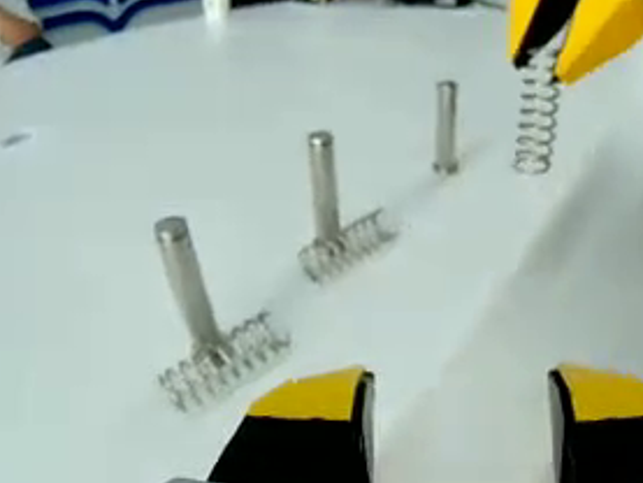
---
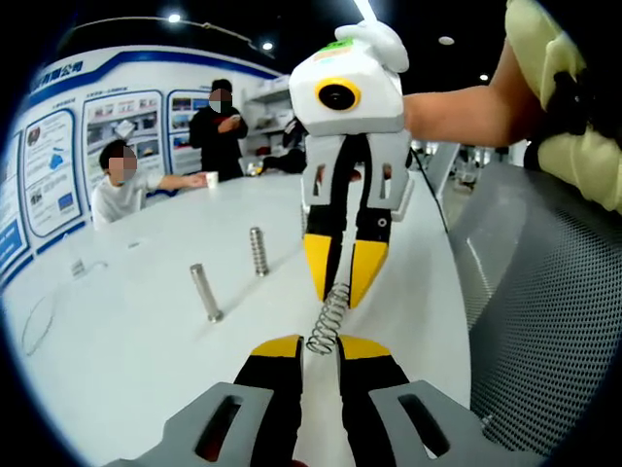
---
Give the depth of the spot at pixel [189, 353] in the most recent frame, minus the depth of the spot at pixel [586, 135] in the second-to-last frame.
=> -20.6 centimetres
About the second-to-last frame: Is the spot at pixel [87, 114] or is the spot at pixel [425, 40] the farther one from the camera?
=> The spot at pixel [425, 40]
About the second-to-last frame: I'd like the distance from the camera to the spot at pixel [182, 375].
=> 16.9 centimetres
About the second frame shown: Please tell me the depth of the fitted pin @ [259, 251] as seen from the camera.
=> 22.6 centimetres
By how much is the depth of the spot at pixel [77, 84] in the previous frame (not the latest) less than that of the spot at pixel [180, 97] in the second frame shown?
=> 93.3 centimetres
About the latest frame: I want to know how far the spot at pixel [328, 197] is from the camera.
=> 14.2 centimetres
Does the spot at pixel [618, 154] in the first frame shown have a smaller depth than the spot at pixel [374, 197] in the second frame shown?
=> No
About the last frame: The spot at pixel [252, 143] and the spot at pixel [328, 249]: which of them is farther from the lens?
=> The spot at pixel [252, 143]
